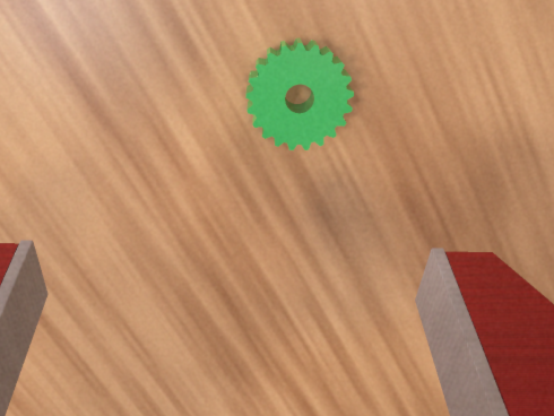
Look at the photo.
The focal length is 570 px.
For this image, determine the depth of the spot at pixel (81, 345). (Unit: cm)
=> Around 22.0 centimeters.
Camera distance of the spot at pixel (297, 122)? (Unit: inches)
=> Around 6.9 inches.
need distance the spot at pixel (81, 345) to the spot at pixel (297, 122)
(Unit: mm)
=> Around 124 millimeters.
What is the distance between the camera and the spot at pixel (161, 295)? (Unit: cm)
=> Around 21.2 centimeters.
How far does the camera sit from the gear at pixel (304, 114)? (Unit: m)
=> Around 0.173 meters.
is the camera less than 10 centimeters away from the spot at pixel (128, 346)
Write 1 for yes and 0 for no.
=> 0
